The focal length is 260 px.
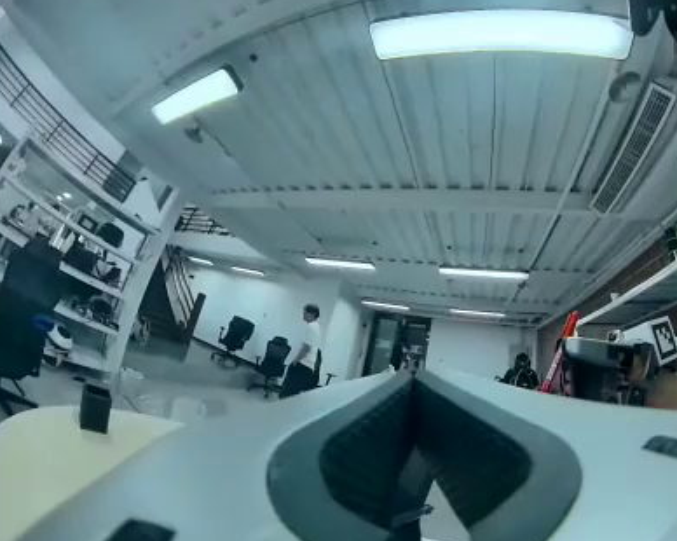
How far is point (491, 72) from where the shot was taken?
44.08 inches

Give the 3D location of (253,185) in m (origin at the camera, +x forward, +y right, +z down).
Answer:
(3.408, -1.142, -1.081)

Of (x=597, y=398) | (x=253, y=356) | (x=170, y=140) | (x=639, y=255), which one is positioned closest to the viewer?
(x=597, y=398)

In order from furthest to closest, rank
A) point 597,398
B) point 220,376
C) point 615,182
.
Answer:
point 220,376, point 615,182, point 597,398

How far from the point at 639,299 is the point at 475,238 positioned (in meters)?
2.021

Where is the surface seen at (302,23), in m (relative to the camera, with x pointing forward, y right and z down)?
(1.244, -0.313, -1.477)

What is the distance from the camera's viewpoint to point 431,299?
511.1 cm

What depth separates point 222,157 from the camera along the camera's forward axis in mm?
2991

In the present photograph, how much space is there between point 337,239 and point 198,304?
3815 millimetres

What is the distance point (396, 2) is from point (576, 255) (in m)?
3.575

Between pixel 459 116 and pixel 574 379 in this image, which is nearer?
pixel 574 379

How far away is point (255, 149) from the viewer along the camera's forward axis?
2.645 m

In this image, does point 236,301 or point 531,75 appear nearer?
point 531,75

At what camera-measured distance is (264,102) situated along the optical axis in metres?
1.978

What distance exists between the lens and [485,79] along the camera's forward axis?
1.176 m

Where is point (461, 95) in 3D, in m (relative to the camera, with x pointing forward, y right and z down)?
(1.350, 0.751, -1.147)

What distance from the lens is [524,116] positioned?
1280mm

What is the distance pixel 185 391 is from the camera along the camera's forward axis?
367.7 cm

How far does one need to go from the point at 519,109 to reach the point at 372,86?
1.023 meters

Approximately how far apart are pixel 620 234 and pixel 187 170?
5679 millimetres

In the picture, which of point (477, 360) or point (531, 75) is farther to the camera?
point (477, 360)

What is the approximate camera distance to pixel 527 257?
3.017 m

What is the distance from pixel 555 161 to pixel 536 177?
239 mm
